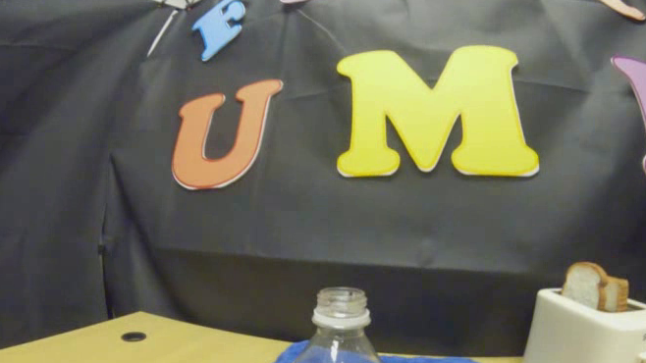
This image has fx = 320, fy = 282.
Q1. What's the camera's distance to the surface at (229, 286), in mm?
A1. 631 millimetres.

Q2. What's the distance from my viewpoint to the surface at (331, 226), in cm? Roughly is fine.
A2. 56 centimetres.

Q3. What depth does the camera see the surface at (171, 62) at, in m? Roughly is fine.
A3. 1.01 metres.

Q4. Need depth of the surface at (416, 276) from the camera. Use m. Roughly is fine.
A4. 0.47 metres.

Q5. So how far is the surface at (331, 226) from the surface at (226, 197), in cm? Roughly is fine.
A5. 27 centimetres.

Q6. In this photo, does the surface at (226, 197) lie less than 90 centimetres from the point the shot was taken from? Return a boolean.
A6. True

